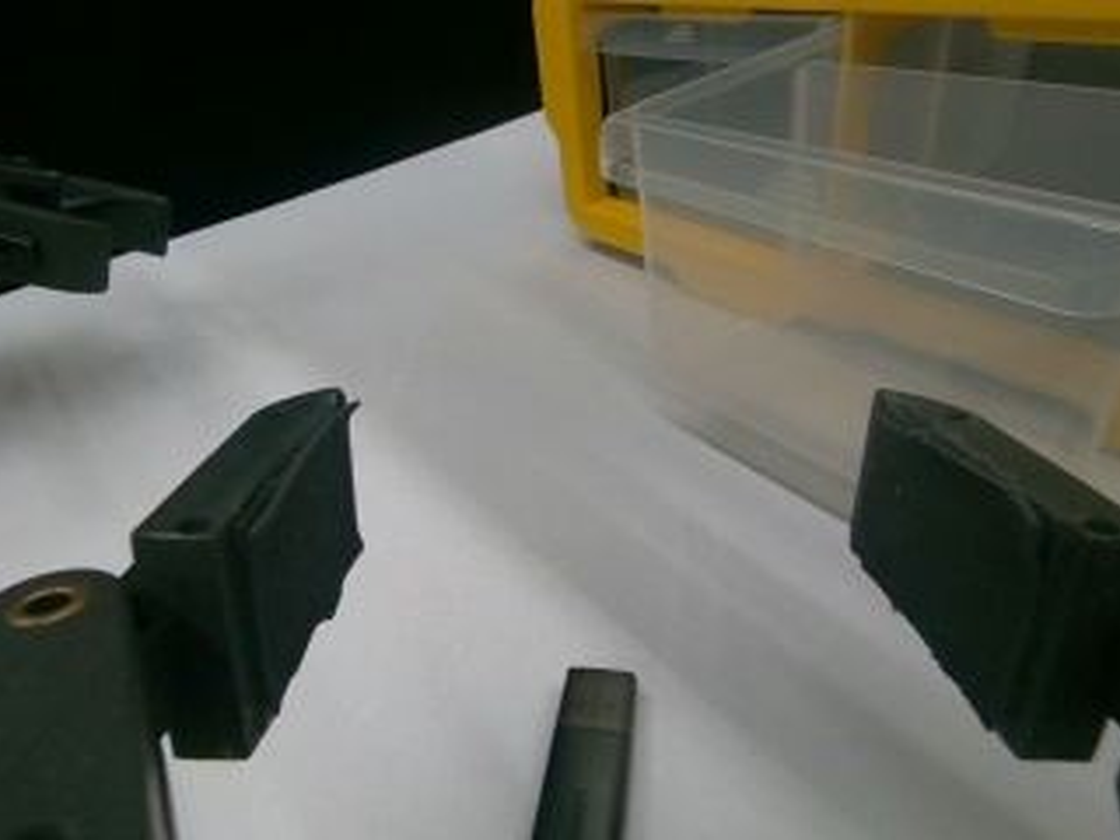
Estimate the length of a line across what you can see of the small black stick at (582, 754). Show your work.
Real size ≈ 1.6 cm
Endpoints: (550, 751), (631, 759)
Size in pixels = √((631 - 550)² + (759 - 751)²) = 81 px
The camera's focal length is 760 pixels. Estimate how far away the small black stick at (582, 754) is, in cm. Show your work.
Distance = focal length × real size / size in pixels = 760 × 1.6 / 81 = 15.0 cm
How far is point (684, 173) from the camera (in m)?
0.165
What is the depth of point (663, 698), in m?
0.171
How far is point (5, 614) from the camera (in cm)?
6.3
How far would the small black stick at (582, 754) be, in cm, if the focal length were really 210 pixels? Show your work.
Distance = focal length × real size / size in pixels = 210 × 1.6 / 81 = 4.1 cm
